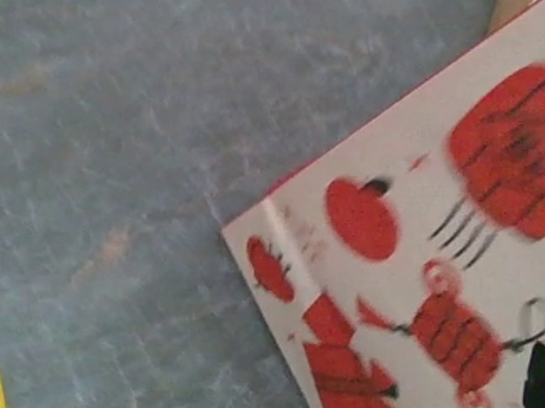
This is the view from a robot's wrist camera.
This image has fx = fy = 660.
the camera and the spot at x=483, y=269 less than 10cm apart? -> nope
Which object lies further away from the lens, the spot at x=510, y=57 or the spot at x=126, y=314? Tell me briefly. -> The spot at x=126, y=314 is more distant.
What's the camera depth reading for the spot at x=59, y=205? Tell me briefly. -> Close to 33.1cm.
